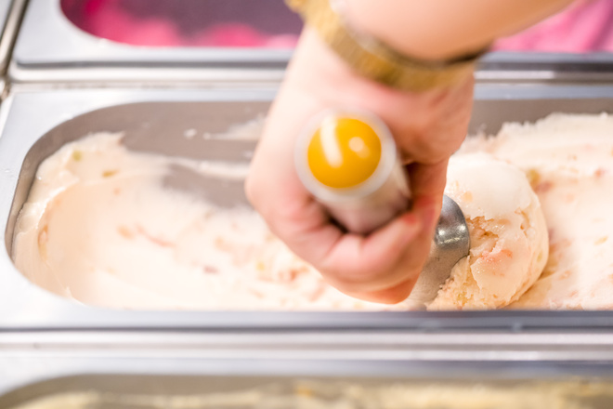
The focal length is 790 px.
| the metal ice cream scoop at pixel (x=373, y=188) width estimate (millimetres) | 36 |
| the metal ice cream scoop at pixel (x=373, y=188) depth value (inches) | 13.1 |
